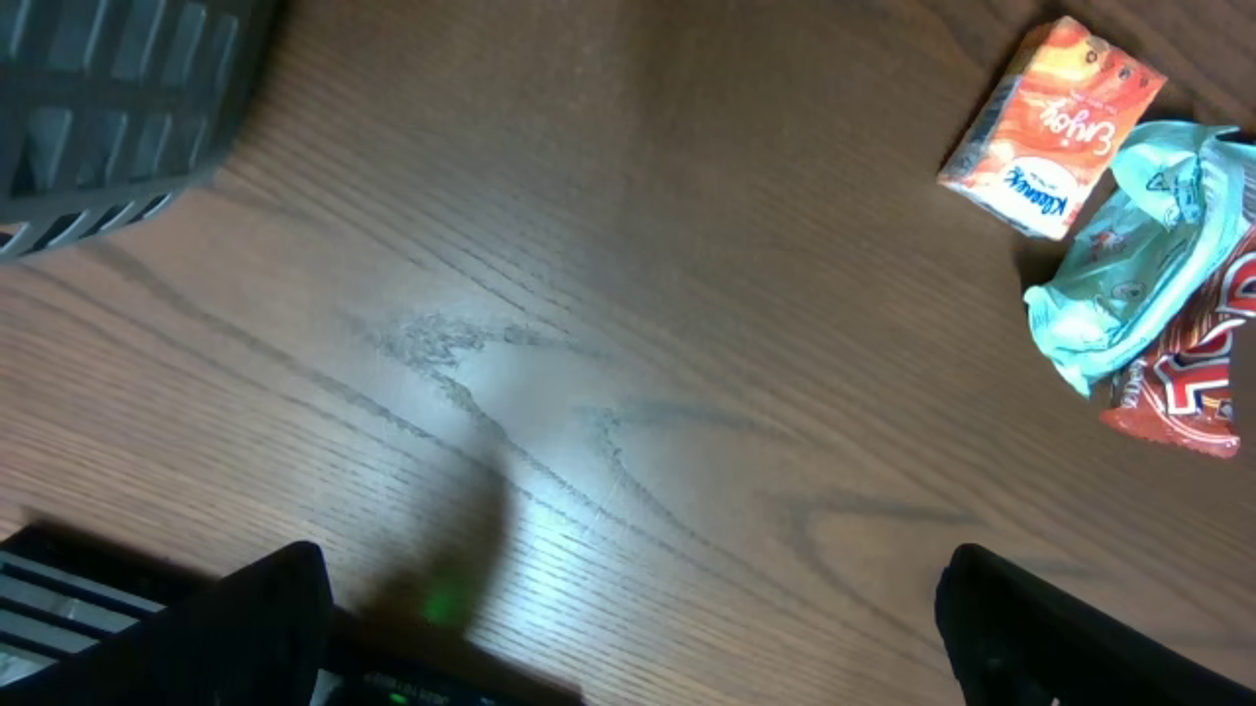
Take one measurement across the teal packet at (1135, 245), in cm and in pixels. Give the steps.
Actual size ≈ 5.1 cm
Edge pixels: (1093, 217), (1198, 286)
Size in the image = √((1198 − 1093)² + (286 − 217)²) = 126 px
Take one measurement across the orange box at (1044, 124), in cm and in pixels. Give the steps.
Actual size ≈ 5.4 cm
Edge pixels: (993, 92), (1107, 164)
Size in the image = √((1107 − 993)² + (164 − 92)²) = 135 px
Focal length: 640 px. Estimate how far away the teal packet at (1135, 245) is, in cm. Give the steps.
Depth = focal length × actual size ÷ size in the image = 640 × 5.1 ÷ 126 = 25.9 cm
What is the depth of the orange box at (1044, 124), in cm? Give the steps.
Depth = focal length × actual size ÷ size in the image = 640 × 5.4 ÷ 135 = 25.6 cm
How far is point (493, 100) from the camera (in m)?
0.28
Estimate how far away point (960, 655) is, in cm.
8.9
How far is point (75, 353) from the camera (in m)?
0.30
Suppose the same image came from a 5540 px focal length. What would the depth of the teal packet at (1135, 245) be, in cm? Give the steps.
Depth = focal length × actual size ÷ size in the image = 5540 × 5.1 ÷ 126 = 224.2 cm
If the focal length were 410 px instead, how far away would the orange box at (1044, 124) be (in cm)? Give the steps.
Depth = focal length × actual size ÷ size in the image = 410 × 5.4 ÷ 135 = 16.4 cm
